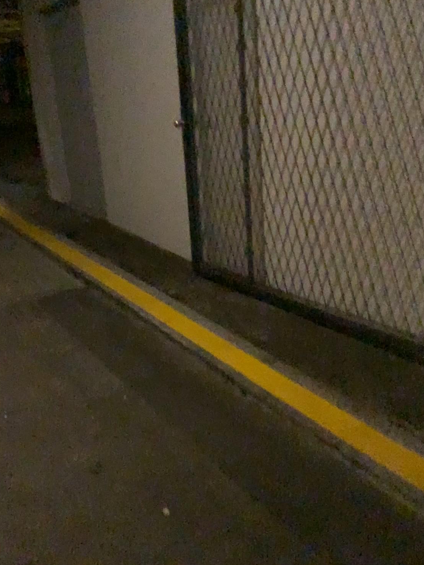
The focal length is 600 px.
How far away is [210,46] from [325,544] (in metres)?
2.98

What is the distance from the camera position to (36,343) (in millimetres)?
3580

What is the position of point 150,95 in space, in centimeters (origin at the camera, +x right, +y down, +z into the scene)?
(-48, -147, 472)

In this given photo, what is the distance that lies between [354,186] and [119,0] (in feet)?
9.82

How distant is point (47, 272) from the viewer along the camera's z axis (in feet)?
15.6

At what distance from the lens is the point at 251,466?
7.74 feet

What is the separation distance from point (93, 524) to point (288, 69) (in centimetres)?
247

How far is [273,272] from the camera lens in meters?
3.75

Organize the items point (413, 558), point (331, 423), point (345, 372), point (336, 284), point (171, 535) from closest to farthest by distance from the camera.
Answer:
point (413, 558)
point (171, 535)
point (331, 423)
point (345, 372)
point (336, 284)

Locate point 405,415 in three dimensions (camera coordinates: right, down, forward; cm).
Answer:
(82, 56, 256)

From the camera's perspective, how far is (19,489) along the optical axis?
230 cm

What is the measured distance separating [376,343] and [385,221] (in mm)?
629

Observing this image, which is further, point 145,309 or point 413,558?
point 145,309

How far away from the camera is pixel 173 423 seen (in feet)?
8.80

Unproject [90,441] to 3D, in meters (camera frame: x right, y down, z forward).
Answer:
(-0.52, 0.68, 2.59)

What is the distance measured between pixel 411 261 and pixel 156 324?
1562mm

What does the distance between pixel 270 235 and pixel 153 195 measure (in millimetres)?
1562

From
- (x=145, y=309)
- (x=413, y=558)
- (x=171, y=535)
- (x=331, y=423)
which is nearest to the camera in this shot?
(x=413, y=558)

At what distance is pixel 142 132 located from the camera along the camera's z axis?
4973mm

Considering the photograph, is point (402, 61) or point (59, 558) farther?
point (402, 61)

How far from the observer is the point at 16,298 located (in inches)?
170

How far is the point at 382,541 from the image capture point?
1.95 metres

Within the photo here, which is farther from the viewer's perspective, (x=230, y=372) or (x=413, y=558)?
(x=230, y=372)
